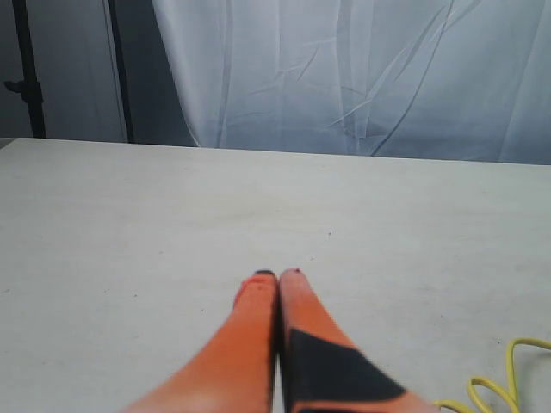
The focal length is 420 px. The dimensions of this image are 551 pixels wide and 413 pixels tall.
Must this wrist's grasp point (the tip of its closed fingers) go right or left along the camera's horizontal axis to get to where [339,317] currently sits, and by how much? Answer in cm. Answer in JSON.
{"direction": "right", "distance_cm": 5.7}

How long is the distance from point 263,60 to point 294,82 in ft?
0.21

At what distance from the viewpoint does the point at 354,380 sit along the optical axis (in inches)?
2.66

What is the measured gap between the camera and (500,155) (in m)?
0.80

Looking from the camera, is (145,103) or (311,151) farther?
(145,103)

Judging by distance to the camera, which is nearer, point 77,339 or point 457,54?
point 77,339

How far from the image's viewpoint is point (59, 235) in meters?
0.47

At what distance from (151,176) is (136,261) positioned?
198mm

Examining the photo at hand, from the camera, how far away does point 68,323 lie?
36.1 centimetres

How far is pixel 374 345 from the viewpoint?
355 millimetres

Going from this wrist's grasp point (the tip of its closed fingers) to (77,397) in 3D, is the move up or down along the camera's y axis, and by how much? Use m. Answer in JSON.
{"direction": "down", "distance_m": 0.117}

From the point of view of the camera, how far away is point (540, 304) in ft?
1.33

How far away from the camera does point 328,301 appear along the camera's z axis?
15.67 inches

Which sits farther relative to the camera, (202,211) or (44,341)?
(202,211)

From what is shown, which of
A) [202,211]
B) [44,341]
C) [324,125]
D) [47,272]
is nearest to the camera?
[44,341]

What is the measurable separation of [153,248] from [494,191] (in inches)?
18.74

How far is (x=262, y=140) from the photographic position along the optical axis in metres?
0.80

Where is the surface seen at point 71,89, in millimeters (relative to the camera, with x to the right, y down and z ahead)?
(-526, -253, 1112)

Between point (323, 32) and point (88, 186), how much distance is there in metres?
0.44

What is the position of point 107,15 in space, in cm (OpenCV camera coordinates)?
(-39.9, -41.0, 102.2)

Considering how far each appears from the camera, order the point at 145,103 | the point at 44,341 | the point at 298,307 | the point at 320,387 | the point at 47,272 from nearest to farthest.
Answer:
the point at 320,387 → the point at 298,307 → the point at 44,341 → the point at 47,272 → the point at 145,103

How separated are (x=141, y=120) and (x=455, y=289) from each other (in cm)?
94.1

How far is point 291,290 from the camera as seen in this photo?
102mm

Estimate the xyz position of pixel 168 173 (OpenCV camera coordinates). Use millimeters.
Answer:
(-156, -20, 623)

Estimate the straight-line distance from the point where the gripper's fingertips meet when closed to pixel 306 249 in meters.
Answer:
0.35

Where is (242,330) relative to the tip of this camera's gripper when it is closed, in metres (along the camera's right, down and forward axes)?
(-0.008, -0.004, -0.036)

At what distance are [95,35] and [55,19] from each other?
0.314 ft
